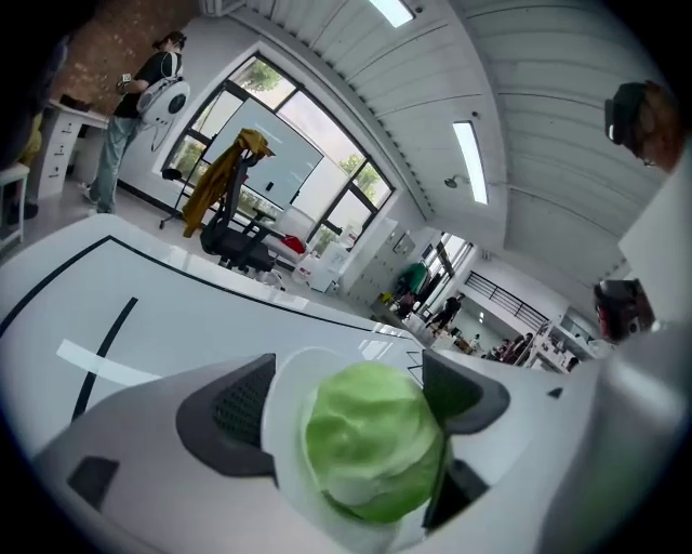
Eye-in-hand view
| sensor-to-spot at 306,259 distance | 2.4 m |
| measured depth of the spot at 321,214 | 2.8 m |
| distant one of the spot at 407,182, the spot at 284,135 | the spot at 407,182 |
| closest between the spot at 415,222 and the spot at 338,254 | the spot at 338,254 |
